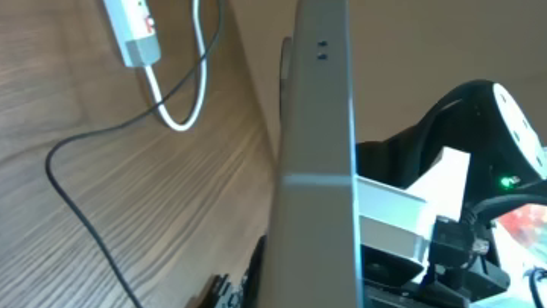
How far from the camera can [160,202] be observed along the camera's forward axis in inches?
24.31

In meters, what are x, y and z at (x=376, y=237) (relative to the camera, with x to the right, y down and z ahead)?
(0.034, 0.028, 0.163)

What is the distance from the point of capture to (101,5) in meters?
0.564

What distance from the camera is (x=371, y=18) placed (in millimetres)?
905

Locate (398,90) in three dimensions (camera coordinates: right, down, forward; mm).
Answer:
(246, -125, 942)

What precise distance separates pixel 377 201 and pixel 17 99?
374 millimetres

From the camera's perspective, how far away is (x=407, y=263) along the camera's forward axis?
6.55 inches

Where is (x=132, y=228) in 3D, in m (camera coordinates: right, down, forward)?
(-0.152, 0.081, 0.558)

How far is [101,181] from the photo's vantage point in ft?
1.706

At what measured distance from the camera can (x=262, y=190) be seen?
95.8 cm

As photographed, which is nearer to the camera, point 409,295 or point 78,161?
point 409,295

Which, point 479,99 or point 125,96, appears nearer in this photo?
point 479,99

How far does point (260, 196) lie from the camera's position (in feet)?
3.100

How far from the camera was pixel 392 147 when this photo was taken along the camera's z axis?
28.9 cm

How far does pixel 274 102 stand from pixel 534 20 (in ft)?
1.701

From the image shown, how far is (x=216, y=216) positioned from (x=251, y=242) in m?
0.137

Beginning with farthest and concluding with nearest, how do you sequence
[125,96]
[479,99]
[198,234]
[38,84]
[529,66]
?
[529,66], [198,234], [125,96], [38,84], [479,99]

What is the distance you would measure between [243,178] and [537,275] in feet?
1.899

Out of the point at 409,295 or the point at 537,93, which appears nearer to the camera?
the point at 409,295

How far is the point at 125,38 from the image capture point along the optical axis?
1.905 ft

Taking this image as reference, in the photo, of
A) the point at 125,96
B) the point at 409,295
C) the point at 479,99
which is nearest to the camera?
the point at 409,295

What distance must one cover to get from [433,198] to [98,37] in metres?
0.472

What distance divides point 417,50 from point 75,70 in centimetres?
62.5
